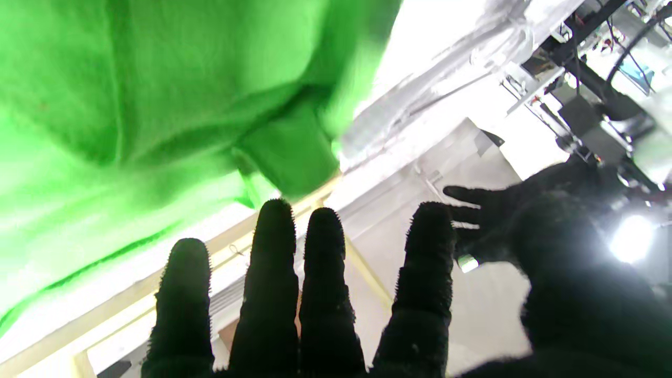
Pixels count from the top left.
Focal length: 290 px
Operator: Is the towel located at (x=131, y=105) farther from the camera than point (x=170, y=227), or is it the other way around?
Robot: point (x=170, y=227)
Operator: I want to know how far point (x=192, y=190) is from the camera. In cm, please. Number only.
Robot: 16.0
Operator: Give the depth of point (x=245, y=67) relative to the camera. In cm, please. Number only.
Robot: 11.1
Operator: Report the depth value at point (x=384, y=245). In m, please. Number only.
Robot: 0.695
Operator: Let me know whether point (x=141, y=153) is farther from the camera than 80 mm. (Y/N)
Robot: Y
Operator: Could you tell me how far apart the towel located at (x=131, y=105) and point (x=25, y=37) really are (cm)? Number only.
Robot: 3.1
